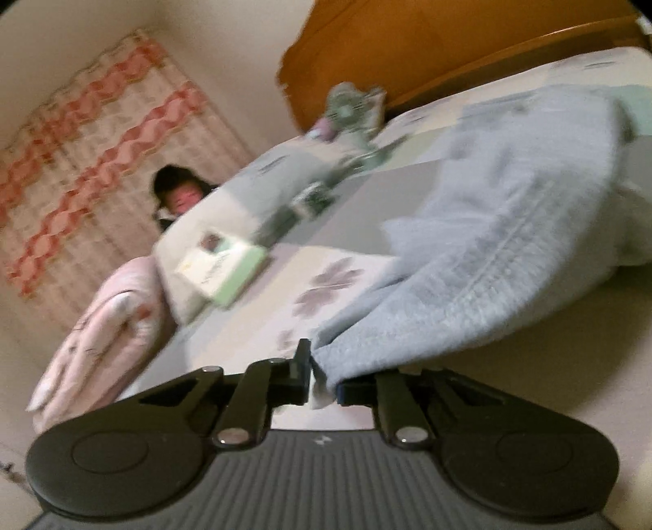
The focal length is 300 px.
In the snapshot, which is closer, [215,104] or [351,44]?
[351,44]

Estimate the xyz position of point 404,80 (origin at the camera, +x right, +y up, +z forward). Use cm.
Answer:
(29.8, 70.9, 91.3)

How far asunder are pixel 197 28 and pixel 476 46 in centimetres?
223.7

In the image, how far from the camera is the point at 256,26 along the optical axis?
4.487 ft

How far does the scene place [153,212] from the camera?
2078mm

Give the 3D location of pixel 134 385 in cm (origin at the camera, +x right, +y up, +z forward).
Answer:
(-57.1, -33.5, 74.9)

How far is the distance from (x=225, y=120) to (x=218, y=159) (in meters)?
0.389

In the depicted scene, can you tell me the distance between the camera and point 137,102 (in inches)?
73.87

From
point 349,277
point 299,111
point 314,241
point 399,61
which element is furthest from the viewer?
point 299,111

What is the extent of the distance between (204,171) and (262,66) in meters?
0.958

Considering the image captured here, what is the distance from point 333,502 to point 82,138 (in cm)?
282.0

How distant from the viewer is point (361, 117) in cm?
65.4

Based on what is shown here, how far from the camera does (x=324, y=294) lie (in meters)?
0.407

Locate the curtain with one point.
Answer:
(82, 155)

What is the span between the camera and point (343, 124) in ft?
2.238

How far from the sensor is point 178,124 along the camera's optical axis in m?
2.067

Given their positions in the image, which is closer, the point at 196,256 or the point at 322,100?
the point at 196,256

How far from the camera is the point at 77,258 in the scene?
181.6cm
